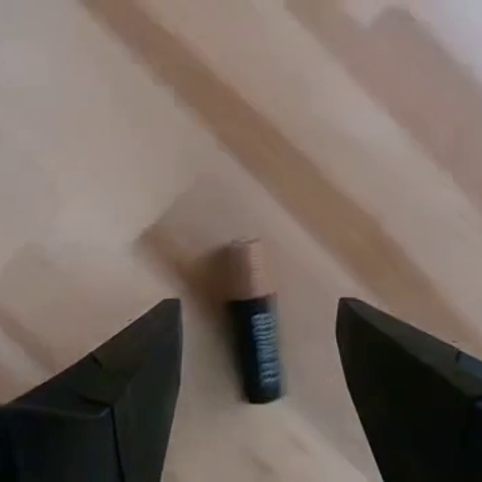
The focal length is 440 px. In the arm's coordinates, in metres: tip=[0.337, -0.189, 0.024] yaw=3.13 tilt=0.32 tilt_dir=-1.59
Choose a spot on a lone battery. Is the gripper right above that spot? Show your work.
Lone battery: pixel (255, 340)
Going straight down, the gripper lands at: (258, 297)
Offset right in the picture ~ -0.002 m
Offset up in the picture ~ -0.013 m
Picture right, in the arm's axes = (cos(yaw), sin(yaw)) = (cos(3.13), sin(3.13)) = (-1.000, 0.012)
Picture up, in the arm's axes = (-sin(yaw), cos(yaw)) = (-0.012, -1.000)
Move = offset right * picture right + offset up * picture up = -0.002 * (-1.000, 0.012) + (-0.013) * (-0.012, -1.000) = (0.002, 0.013) m
Target = tip + move = (0.337, -0.189) + (0.002, 0.013) = (0.339, -0.176) m
Distance to move = sqrt(0.002**2 + 0.013**2) = 0.013 m
Lined up (within 0.02 m)? 0.013 < 0.02, so yes
